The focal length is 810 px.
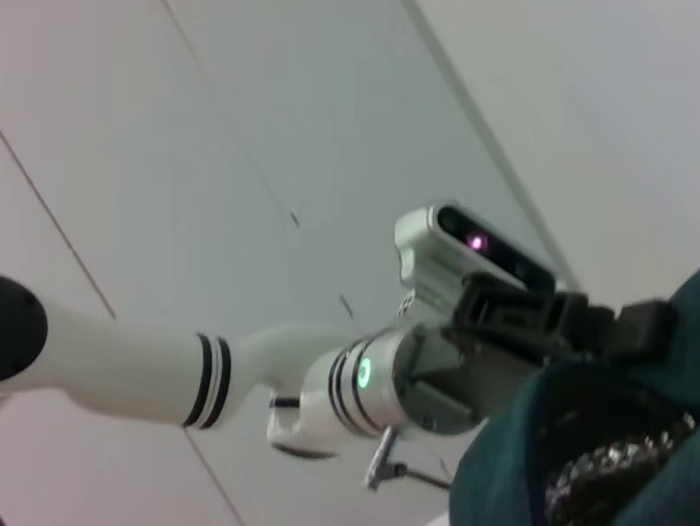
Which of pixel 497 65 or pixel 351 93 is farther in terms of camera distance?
pixel 351 93

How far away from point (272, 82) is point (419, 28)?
27.2cm

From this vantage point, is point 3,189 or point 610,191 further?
point 3,189

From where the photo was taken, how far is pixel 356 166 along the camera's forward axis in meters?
1.422

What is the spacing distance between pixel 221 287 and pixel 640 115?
0.807m

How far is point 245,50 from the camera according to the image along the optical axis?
56.43 inches

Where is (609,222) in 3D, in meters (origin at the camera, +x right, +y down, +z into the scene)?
(0.345, -0.054, 1.072)

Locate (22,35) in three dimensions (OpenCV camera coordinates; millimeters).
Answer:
(-562, -390, 1442)

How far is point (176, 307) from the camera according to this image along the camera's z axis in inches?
56.32

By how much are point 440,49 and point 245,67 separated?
13.42 inches

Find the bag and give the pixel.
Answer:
[695, 486]

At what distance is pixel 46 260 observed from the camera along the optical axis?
4.699 ft

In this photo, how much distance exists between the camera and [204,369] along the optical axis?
464 millimetres

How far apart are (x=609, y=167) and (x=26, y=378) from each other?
2.510 ft

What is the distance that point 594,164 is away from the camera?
3.343 feet

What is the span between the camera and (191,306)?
4.692ft

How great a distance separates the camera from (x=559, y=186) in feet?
3.803
